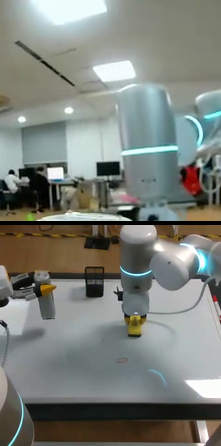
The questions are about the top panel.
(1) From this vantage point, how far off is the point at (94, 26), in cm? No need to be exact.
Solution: 238 centimeters.
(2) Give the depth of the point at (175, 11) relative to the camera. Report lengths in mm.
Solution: 2150 millimeters.
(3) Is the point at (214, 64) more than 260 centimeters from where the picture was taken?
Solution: Yes.
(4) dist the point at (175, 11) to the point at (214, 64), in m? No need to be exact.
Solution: 1.61 meters.
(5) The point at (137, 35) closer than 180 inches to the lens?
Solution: Yes.
